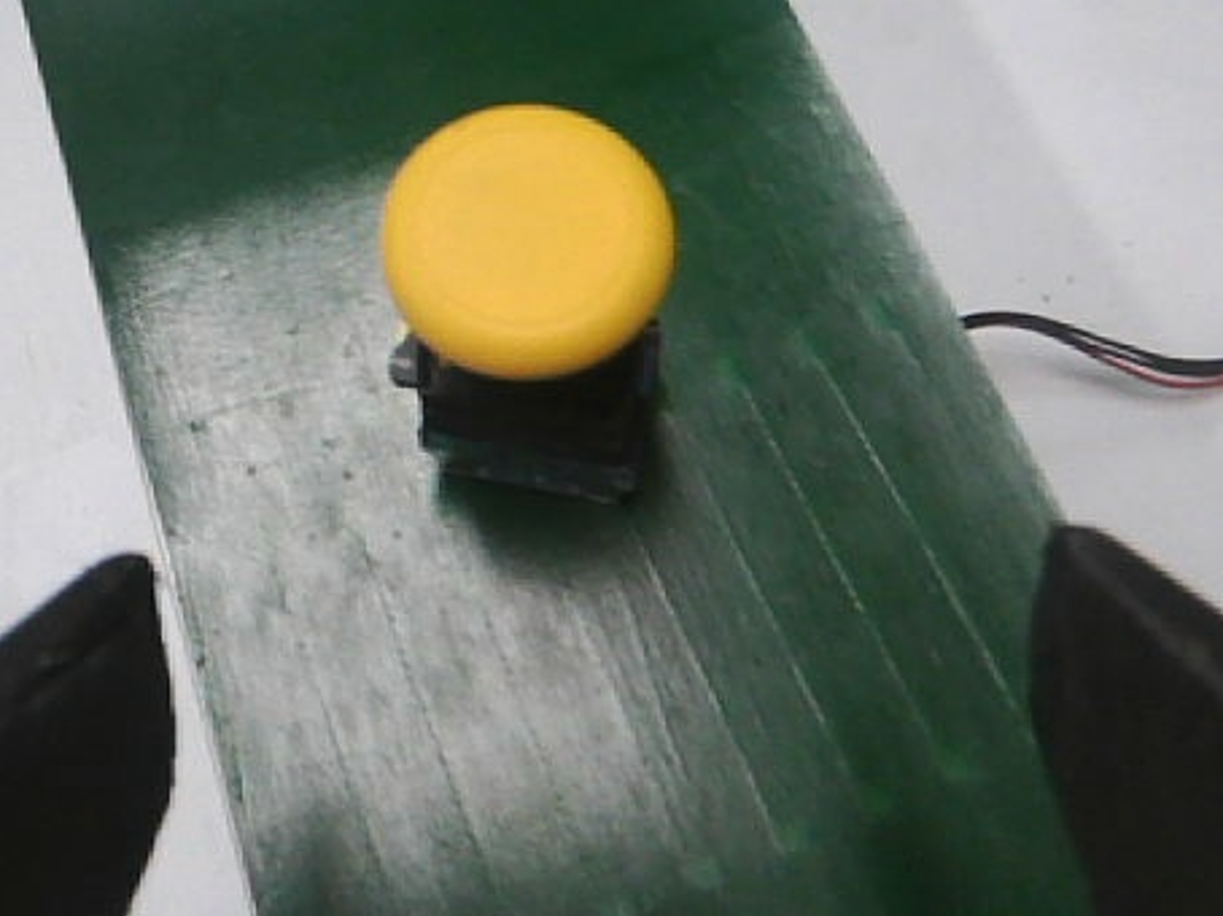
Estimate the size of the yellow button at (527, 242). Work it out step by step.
Real size ≈ 3.6 cm
Edges: (383, 242), (674, 242)
Size in the image = 674 − 383 = 291 px
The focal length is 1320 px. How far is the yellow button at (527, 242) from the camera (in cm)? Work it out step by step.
Distance from the camera = focal length × real size / size in the image = 1320 × 3.6 / 291 = 16.3 cm
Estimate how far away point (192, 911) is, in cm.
26.3
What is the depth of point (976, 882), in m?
0.203
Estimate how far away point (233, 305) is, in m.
0.239
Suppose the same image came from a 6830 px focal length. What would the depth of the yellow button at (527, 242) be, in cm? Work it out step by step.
Distance from the camera = focal length × real size / size in the image = 6830 × 3.6 / 291 = 84.5 cm
